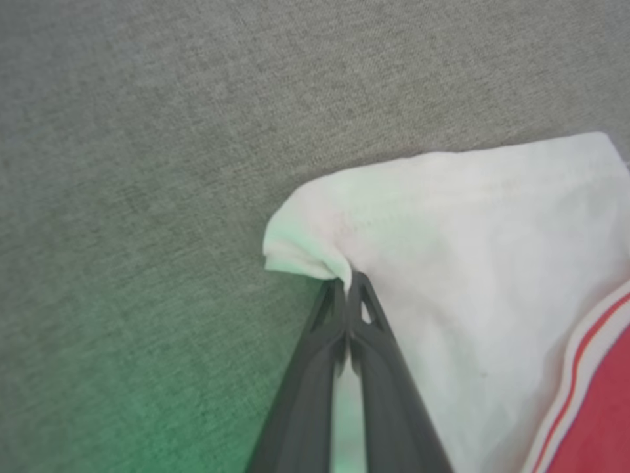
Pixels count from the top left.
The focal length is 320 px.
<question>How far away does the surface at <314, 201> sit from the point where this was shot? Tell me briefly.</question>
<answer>It's roughly 100mm from the lens.</answer>
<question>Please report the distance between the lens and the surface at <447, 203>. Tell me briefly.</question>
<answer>About 104mm.</answer>
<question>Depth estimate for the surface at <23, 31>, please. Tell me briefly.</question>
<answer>Approximately 100mm.</answer>
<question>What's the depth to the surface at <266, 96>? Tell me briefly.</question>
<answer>About 108mm.</answer>
